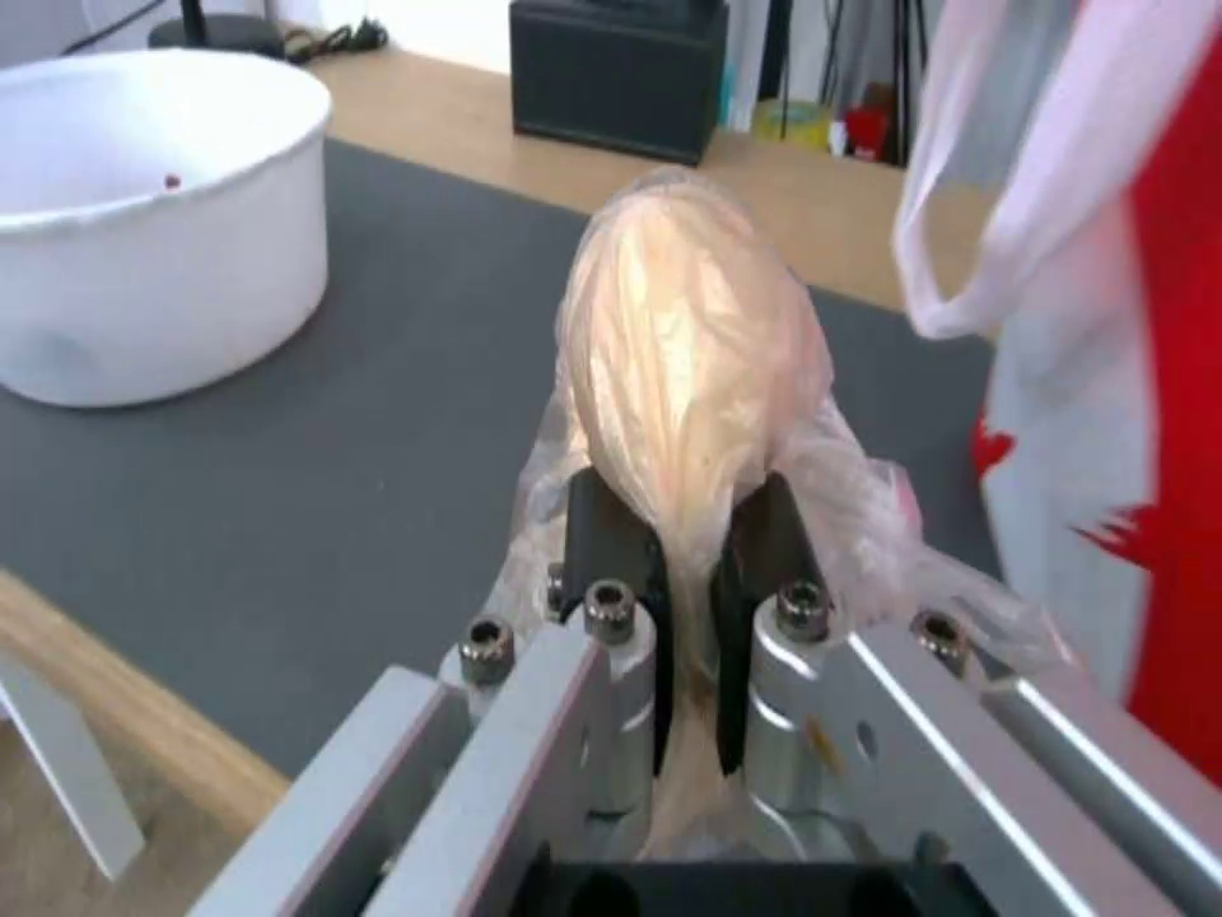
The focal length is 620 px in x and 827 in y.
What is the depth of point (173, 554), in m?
0.300
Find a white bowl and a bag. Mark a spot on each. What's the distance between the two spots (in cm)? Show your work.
White bowl: at (147, 288), depth ≈ 31.6 cm
Bag: at (1096, 278), depth ≈ 17.2 cm
Offset across the image ≈ 37.5 cm
Depth offset = 31.6 - 17.2 = 14.4 cm
Straight-line distance = √(offset across the image² + depth offset²) = √(37.5² + 14.4²) = 40.2 cm
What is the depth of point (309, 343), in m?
0.409
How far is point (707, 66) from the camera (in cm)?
58.5
